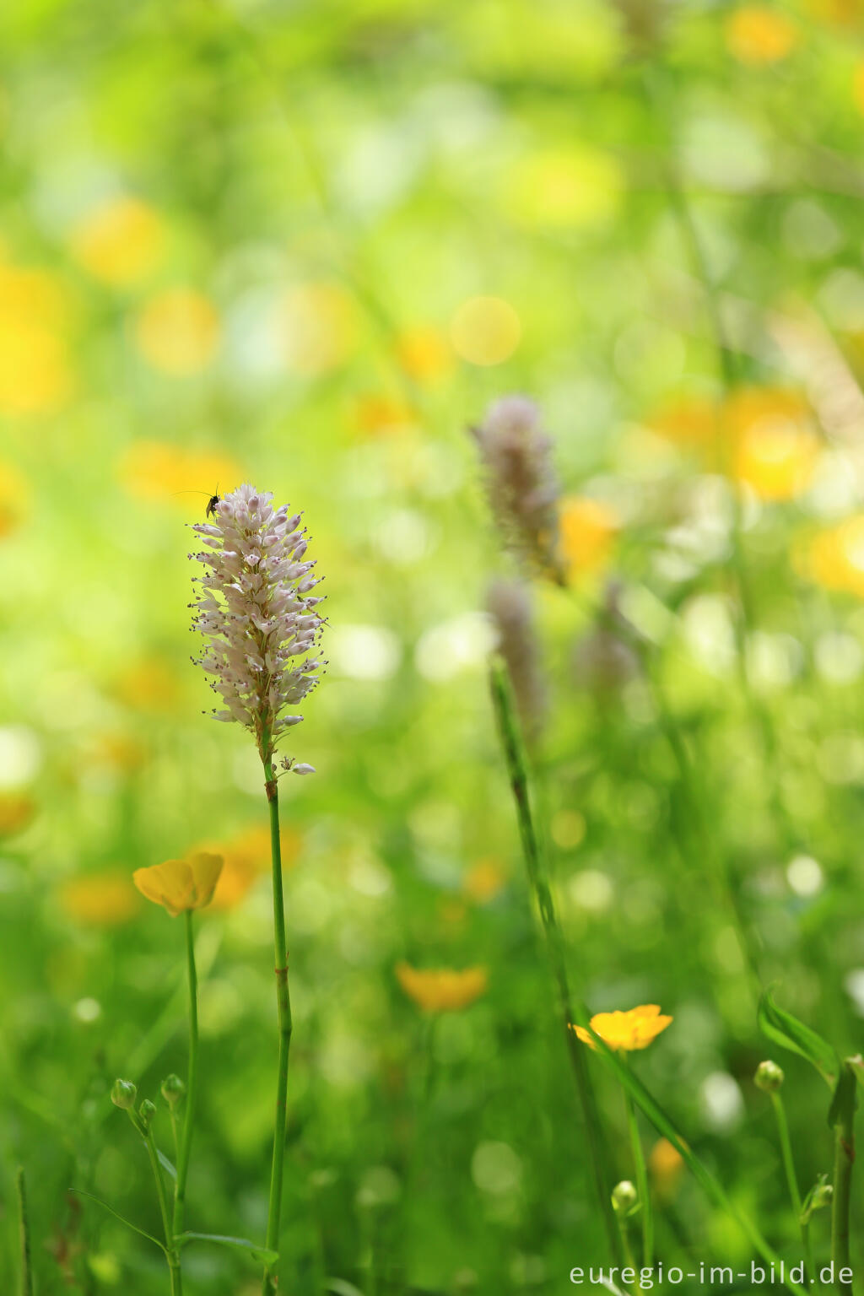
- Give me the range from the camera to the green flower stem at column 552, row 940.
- I'd estimate 333mm.
